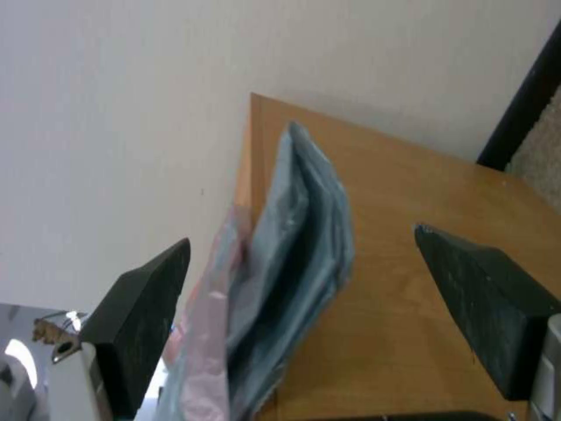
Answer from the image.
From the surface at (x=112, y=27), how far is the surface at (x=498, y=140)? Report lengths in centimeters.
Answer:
57 centimetres.
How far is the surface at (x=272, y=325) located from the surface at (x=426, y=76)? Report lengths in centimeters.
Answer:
40 centimetres.
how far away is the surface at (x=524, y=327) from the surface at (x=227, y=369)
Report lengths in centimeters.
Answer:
11 centimetres.
